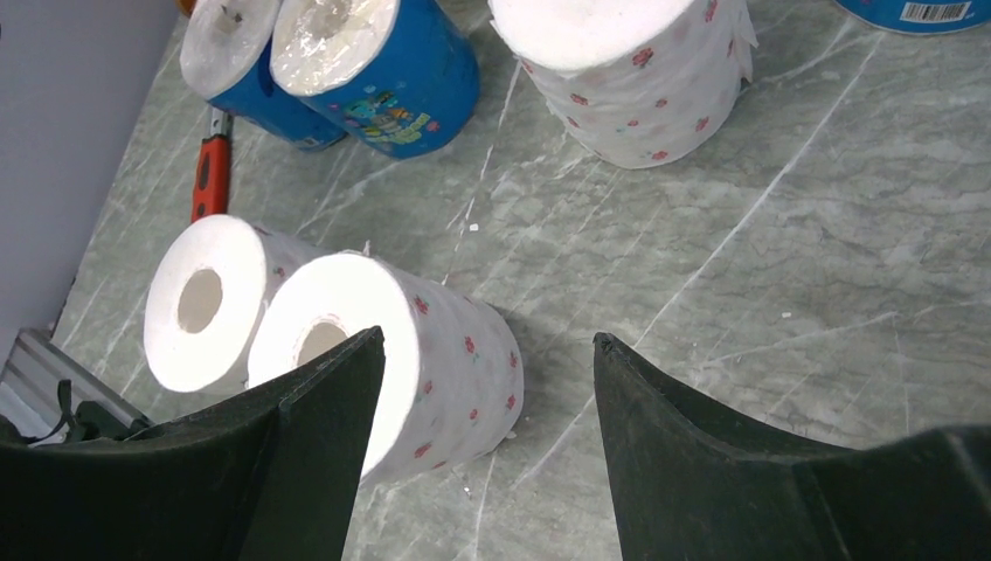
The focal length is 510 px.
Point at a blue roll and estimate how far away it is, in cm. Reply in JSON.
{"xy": [373, 57], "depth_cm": 29.7}
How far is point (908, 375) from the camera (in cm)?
23.6
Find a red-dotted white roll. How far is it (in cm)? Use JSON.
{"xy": [638, 64], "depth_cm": 21.7}
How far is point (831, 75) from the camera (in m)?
0.28
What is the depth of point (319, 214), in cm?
43.3
